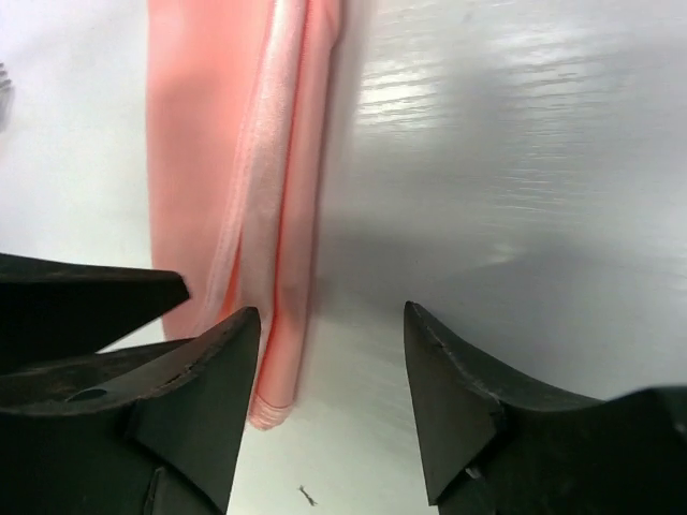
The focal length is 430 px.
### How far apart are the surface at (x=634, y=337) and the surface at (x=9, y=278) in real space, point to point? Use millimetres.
Close to 176mm.

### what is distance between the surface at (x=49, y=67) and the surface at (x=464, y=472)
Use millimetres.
roughly 318mm

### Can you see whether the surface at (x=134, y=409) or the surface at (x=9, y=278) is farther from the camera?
The surface at (x=9, y=278), I'd say.

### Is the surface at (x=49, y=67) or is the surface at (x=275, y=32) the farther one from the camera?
My answer is the surface at (x=49, y=67).

